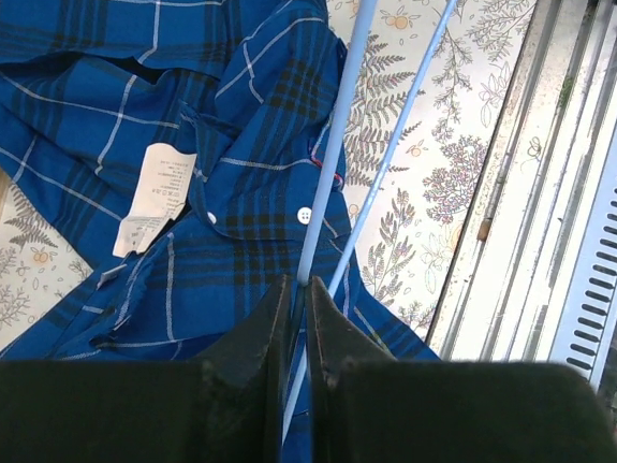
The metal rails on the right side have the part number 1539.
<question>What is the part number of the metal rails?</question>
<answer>The part number of the metal rails is 1539.</answer>
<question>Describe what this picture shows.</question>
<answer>A dark gripper holds a thin light-blue rod above a blue plaid shirt lying on a surface with a plant and flower pattern, with metal rails along the right side.</answer>
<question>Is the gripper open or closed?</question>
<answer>The gripper is closed.</answer>
<question>Camera distance of the shirt at (122, 105)? Report lengths in mm. Tell me briefly.</question>
<answer>344 millimetres from the camera.</answer>
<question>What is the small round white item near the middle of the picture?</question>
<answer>A button</answer>
<question>Of the two, pixel (24, 288) and pixel (210, 268), which is closest to the camera? Tell me briefly.</question>
<answer>Pixel (210, 268), it seems.</answer>
